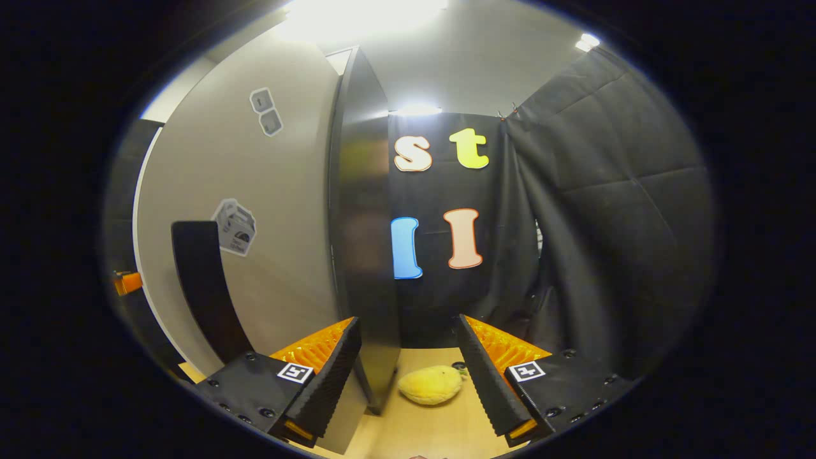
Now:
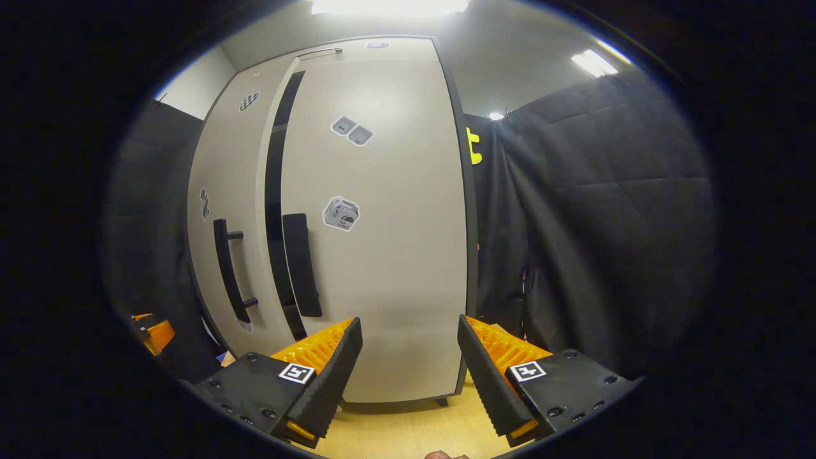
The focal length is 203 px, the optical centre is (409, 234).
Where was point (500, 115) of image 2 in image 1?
[508, 111]
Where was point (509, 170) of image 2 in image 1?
[520, 173]
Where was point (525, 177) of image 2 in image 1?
[535, 180]
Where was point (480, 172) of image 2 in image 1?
[487, 177]
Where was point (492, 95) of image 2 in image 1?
[499, 92]
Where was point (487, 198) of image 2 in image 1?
[494, 205]
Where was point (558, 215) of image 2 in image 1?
[570, 224]
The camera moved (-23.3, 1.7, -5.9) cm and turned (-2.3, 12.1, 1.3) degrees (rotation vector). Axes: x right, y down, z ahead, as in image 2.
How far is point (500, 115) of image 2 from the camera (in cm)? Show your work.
Same point in image 1: (508, 111)
Lens distortion: too large to triangulate
Depth ~ 108.2 cm
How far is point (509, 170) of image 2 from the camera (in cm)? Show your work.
Same point in image 1: (520, 173)
Lens distortion: too large to triangulate
Depth ~ 109.4 cm
